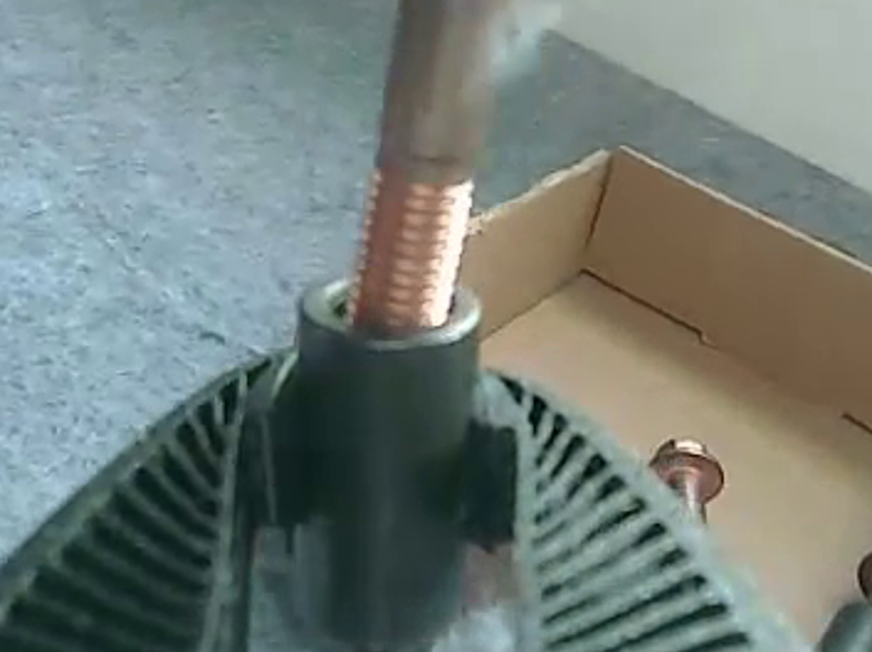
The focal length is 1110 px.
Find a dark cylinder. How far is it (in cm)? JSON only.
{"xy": [381, 403], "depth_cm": 10.5}
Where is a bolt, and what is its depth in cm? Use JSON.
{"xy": [683, 463], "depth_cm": 29.9}
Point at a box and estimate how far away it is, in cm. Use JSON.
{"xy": [870, 416], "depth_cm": 34.4}
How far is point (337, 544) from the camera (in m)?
0.112
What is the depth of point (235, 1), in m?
0.578
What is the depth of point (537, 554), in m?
0.091
